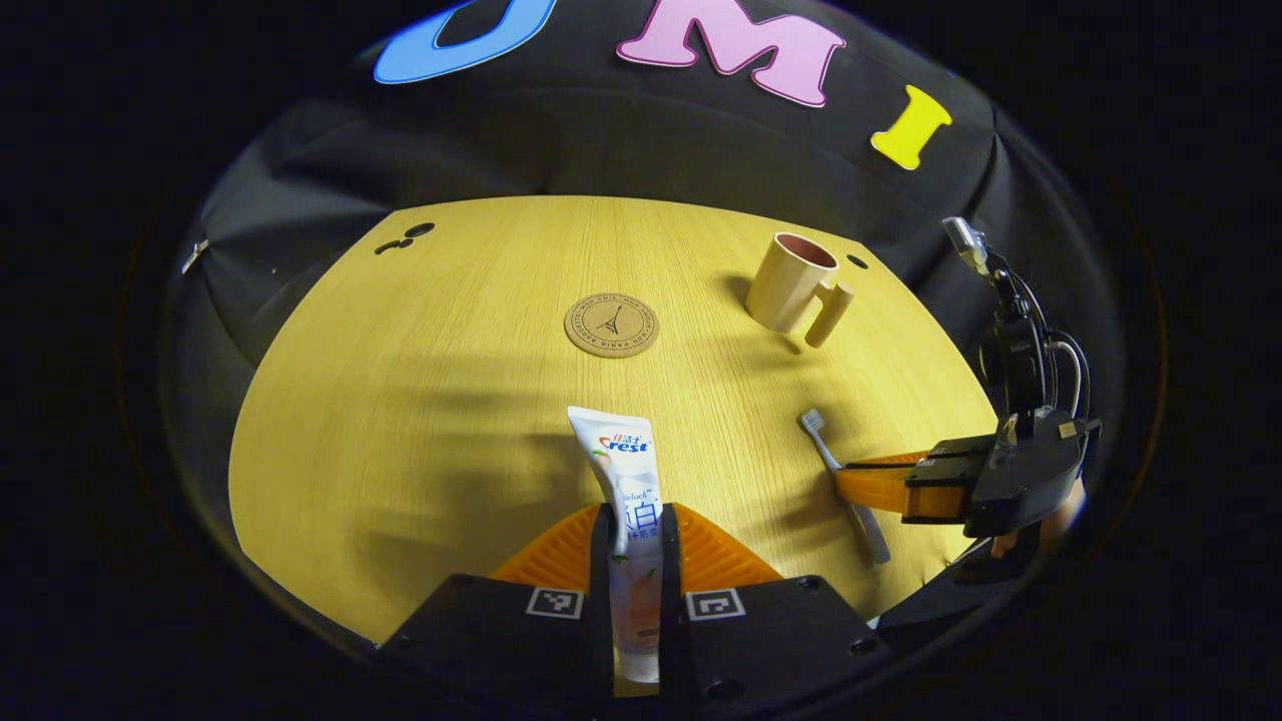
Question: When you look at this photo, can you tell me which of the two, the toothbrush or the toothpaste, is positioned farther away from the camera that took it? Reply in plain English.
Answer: The toothbrush is further.

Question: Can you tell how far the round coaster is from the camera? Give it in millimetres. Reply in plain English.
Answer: The depth is 311 mm.

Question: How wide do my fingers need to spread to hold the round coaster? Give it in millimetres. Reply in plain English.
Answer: Best guess: 91 mm.

